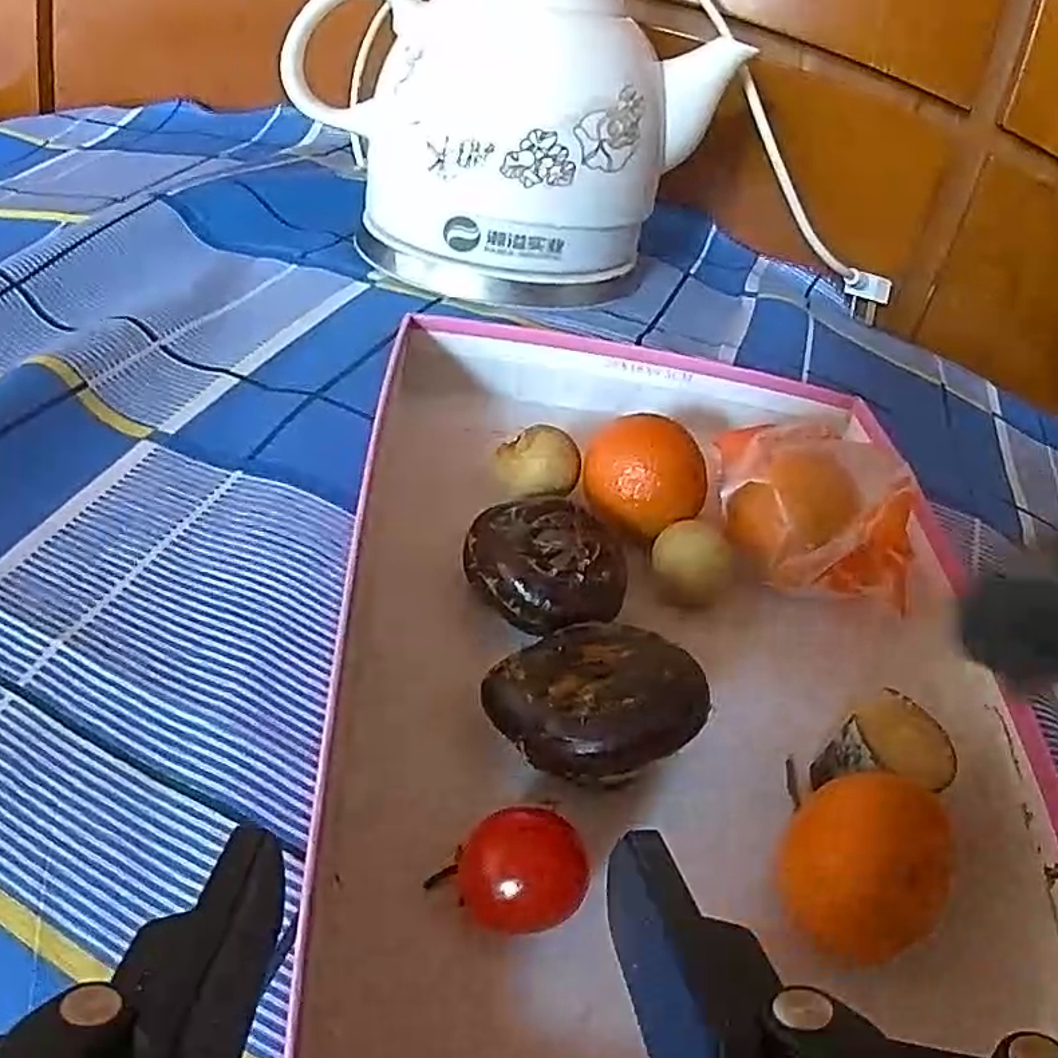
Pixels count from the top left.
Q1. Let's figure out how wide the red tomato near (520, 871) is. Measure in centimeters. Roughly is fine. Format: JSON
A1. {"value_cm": 3}

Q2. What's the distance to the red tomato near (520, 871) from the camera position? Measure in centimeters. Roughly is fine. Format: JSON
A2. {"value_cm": 15}

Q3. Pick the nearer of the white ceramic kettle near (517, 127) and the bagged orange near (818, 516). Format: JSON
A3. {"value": "bagged orange"}

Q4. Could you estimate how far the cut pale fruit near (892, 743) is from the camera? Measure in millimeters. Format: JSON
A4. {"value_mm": 177}

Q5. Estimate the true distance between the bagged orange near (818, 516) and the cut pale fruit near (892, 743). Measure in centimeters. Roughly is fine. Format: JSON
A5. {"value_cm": 7}

